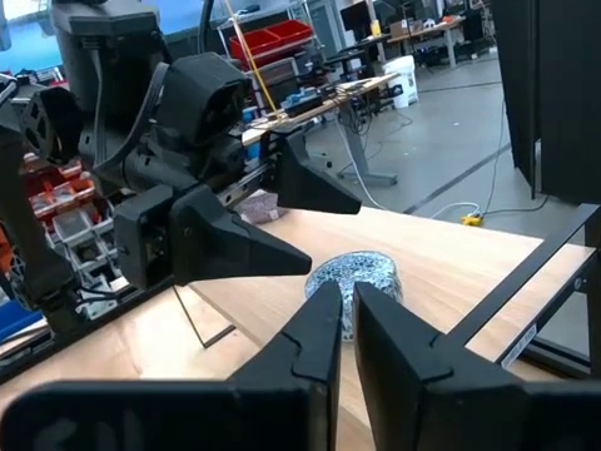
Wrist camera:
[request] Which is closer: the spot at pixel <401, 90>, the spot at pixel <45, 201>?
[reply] spot at pixel <45, 201>
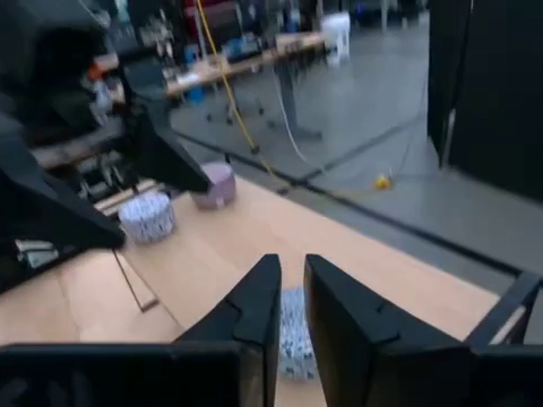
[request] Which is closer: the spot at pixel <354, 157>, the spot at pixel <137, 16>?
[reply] spot at pixel <354, 157>
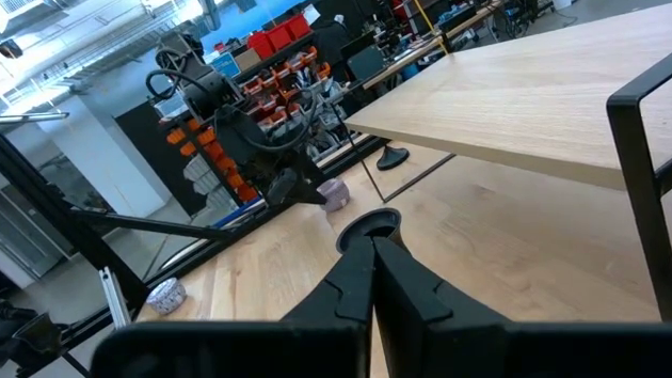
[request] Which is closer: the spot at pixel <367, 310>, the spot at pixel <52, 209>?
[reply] spot at pixel <367, 310>
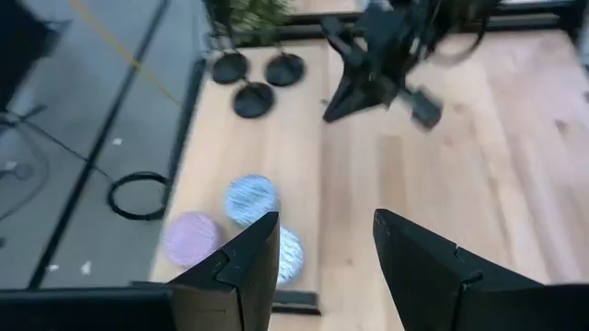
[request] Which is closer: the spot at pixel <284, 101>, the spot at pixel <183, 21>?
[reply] spot at pixel <284, 101>
